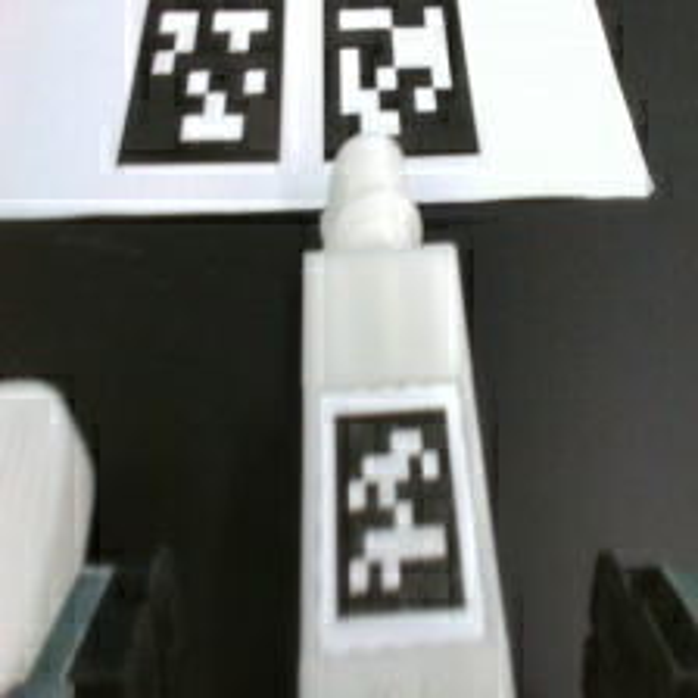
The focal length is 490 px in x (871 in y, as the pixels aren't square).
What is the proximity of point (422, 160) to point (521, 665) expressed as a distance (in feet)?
0.280

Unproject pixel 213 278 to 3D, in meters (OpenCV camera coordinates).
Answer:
(-0.038, -0.010, 0.134)

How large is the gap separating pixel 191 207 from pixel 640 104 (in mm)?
143

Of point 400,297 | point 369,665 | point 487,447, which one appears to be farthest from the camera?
point 487,447

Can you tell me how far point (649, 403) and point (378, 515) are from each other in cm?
8.3

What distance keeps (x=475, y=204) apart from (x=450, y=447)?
0.072m

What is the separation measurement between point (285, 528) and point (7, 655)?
0.052 m

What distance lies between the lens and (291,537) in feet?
0.362

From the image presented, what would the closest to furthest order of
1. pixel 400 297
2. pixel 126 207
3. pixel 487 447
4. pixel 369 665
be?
pixel 369 665 → pixel 400 297 → pixel 487 447 → pixel 126 207

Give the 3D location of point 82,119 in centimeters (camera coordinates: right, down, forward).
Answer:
(-8.5, -3.9, 15.4)

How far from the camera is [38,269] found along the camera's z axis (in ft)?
0.441

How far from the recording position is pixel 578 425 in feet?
0.397

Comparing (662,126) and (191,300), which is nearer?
(191,300)

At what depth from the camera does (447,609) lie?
0.245ft

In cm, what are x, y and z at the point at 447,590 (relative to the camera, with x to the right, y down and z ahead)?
(1.4, 2.1, 7.5)

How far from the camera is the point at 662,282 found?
0.137 m

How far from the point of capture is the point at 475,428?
85 millimetres

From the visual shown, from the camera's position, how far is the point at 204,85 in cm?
16.0

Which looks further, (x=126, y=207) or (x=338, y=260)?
(x=126, y=207)

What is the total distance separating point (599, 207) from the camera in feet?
0.478

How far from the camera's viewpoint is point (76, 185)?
145mm

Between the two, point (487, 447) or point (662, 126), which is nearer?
point (487, 447)

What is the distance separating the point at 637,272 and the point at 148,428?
5.19 inches
